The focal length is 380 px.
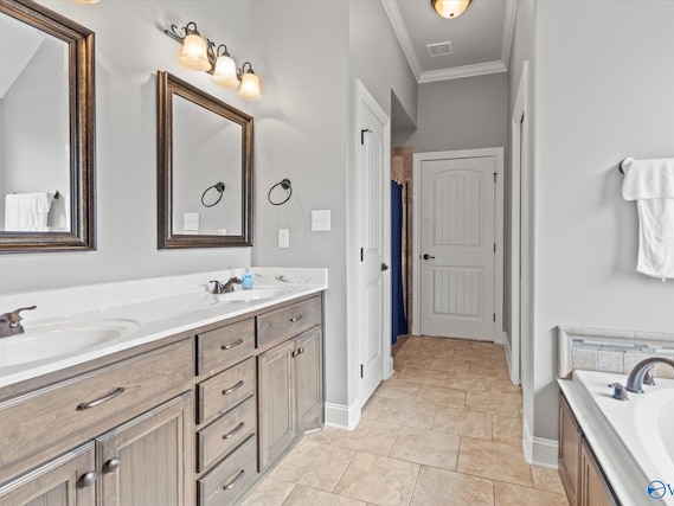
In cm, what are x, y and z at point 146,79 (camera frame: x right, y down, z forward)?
(-88, -80, 176)

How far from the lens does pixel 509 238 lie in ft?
11.2

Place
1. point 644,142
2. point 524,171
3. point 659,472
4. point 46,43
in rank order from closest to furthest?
point 659,472, point 46,43, point 644,142, point 524,171

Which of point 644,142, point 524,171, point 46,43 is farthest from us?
point 524,171

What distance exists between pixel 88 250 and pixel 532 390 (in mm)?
2174

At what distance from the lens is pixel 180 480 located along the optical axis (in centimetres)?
129

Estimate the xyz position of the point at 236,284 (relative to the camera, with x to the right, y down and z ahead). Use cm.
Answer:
(-57, 18, 215)

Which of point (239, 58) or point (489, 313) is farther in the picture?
point (489, 313)

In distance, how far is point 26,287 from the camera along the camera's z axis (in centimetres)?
132

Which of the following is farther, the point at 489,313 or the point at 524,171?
the point at 489,313

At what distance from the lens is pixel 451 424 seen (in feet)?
7.65

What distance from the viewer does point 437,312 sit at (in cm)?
434

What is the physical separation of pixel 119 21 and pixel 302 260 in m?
1.46

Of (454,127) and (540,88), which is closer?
(540,88)

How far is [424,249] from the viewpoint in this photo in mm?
4343

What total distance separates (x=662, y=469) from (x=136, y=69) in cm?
244

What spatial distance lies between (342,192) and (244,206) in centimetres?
64

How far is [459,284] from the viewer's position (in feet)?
13.9

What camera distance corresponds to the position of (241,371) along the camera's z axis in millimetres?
1604

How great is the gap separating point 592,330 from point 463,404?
1.10 meters

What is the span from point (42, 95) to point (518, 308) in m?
3.16

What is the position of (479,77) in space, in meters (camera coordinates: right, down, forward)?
(1.55, -1.90, 4.10)

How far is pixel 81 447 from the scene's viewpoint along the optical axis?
99cm
